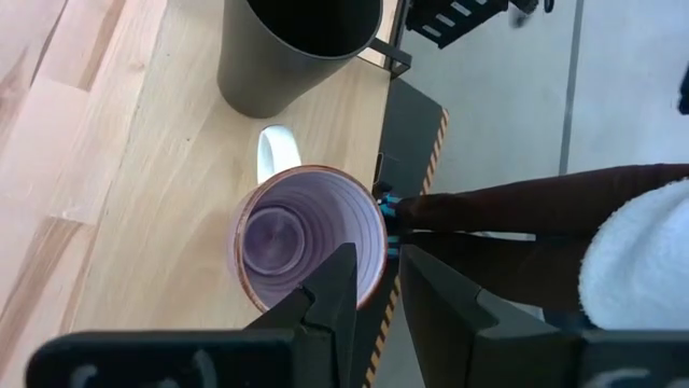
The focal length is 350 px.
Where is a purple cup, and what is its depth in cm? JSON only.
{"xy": [309, 211], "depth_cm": 26.2}
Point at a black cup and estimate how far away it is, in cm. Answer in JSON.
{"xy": [338, 23], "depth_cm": 20.8}
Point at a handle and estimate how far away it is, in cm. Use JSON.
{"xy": [278, 157], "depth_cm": 19.8}
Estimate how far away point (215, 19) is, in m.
0.270
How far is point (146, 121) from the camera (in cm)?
24.4
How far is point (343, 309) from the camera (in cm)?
6.6
